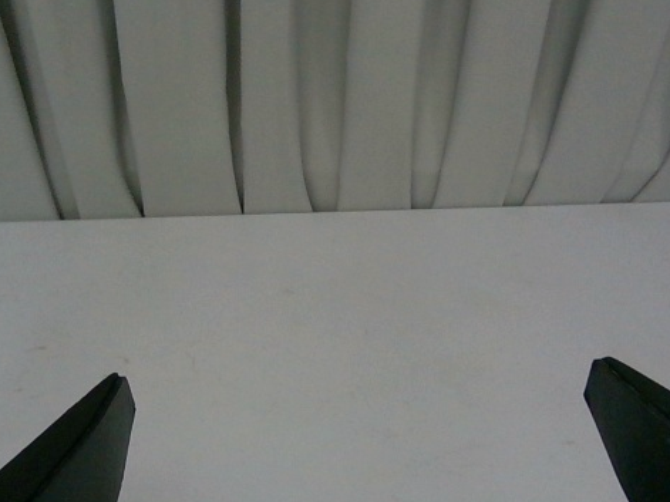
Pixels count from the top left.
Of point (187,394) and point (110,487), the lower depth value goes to point (110,487).
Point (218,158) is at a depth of 62.2 cm.
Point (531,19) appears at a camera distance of 57.1 cm.
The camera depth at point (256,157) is 62.6 cm.
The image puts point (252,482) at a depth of 38.5 cm.
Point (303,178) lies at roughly 64.7 cm from the camera.
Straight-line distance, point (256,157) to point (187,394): 28.4 cm.
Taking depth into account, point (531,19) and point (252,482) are 49.7 cm apart.
